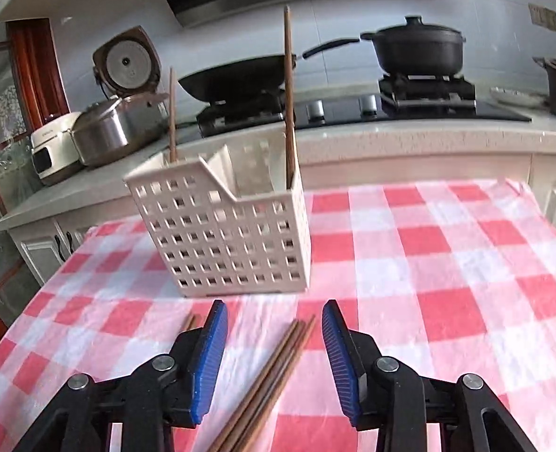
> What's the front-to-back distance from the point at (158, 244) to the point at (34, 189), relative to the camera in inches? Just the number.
32.7
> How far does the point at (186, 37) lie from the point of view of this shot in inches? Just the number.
34.4
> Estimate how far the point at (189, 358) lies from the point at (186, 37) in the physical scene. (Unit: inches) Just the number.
44.4
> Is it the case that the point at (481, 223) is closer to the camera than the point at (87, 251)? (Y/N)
Y.
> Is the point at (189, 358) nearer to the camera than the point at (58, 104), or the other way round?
point at (189, 358)
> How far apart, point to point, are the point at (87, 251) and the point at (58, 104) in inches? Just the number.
41.9
